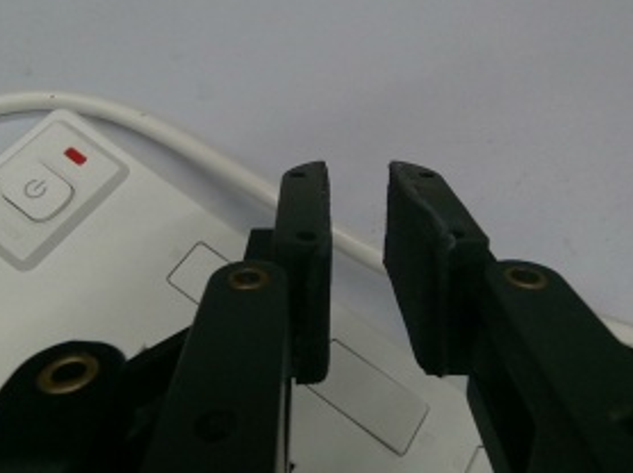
Input: If the left and right halves of the photo were swapped, would the white power strip end up in the right half?
Output: Yes
Input: Taking x to grow rightward, would the offset dx = x_object - x_centre for the white power strip be negative or positive?
Output: Negative
Input: If a hook dragged the power button located at column 37, row 192 horizontally until it reached the nearer side edge of the picture, would it move left or right?
Output: Left
